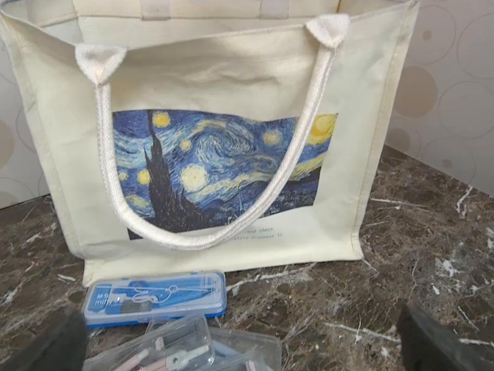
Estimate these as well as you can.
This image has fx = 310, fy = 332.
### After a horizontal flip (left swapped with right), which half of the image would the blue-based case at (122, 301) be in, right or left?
right

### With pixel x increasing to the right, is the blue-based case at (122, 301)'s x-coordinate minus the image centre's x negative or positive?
negative

